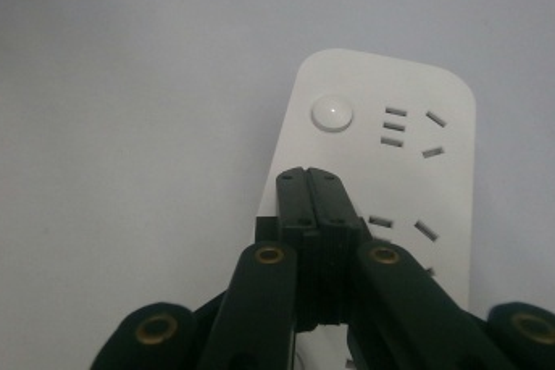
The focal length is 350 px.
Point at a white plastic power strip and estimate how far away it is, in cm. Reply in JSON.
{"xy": [378, 125], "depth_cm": 12.3}
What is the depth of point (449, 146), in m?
0.12
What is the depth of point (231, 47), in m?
0.18
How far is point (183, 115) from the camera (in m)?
0.16
